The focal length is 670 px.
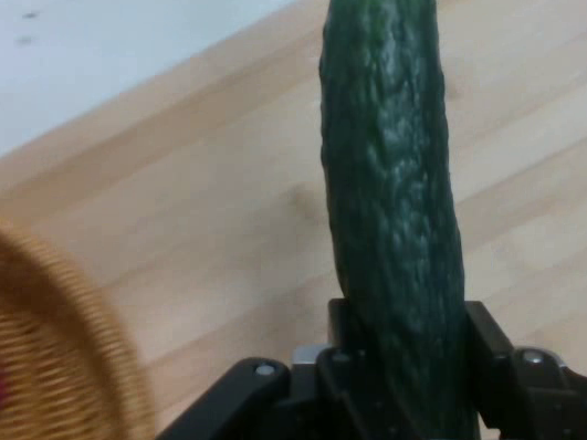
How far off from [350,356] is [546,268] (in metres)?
0.229

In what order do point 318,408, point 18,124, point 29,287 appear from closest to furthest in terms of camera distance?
point 318,408, point 29,287, point 18,124

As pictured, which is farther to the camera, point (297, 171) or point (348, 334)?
point (297, 171)

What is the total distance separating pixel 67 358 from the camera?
337 millimetres

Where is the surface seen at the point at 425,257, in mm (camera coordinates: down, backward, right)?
(9, -155, 31)

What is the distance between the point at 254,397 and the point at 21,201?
280mm

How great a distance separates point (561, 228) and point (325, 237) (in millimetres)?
118

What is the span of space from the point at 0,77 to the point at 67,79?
3.9cm

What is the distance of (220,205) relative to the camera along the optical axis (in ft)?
1.161

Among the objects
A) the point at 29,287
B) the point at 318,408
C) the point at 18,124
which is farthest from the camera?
the point at 18,124

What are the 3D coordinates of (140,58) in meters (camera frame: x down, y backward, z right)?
(-0.090, -0.372, -0.085)

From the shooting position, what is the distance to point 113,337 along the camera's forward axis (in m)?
0.277

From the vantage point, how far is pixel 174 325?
0.347 meters

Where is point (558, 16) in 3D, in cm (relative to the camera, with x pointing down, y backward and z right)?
(-10.7, -35.3, 13.9)

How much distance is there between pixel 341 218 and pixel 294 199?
0.619ft

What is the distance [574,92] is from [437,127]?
0.716 ft

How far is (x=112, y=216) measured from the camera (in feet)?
1.174

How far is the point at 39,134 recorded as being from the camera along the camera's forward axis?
0.370 meters

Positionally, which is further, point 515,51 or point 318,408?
point 515,51

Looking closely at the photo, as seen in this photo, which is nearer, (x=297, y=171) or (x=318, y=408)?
(x=318, y=408)

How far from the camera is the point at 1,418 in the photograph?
338 mm

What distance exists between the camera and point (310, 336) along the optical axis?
1.114ft

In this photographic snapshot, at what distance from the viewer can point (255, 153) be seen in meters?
0.356
